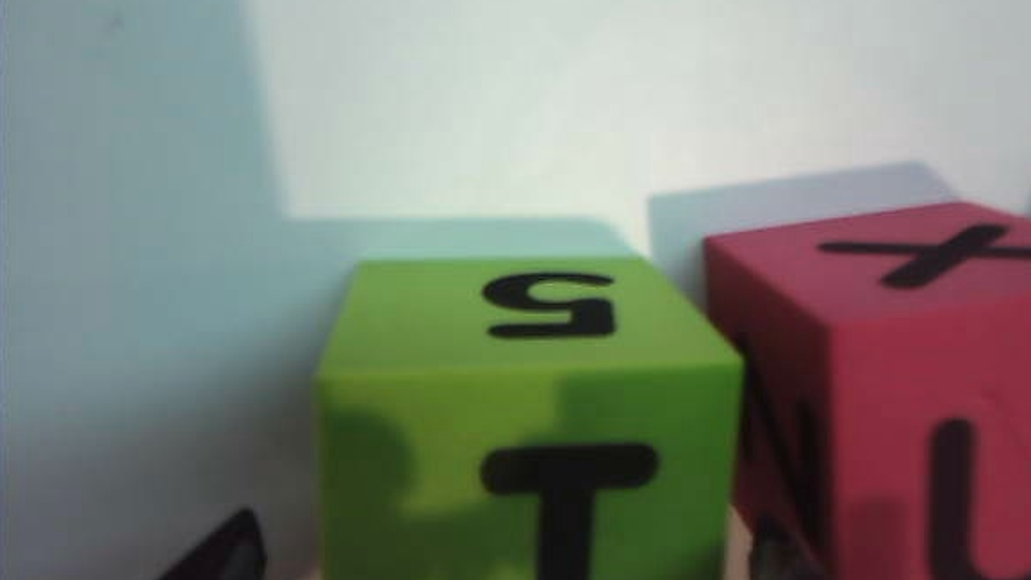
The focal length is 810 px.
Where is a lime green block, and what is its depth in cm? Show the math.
Pixel: (528, 414)
Edge pixels: (320, 452), (732, 452)
Size in pixels = 732 - 320 = 412 px
Physical size ~ 4.8 cm
Depth = focal length * physical size / size in pixels = 810 * 4.8 / 412 = 9.4 cm
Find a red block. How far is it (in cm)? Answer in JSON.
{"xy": [942, 418], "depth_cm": 10.3}
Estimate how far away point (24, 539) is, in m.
0.138
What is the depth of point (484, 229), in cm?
13.9
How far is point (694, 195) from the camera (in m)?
0.144
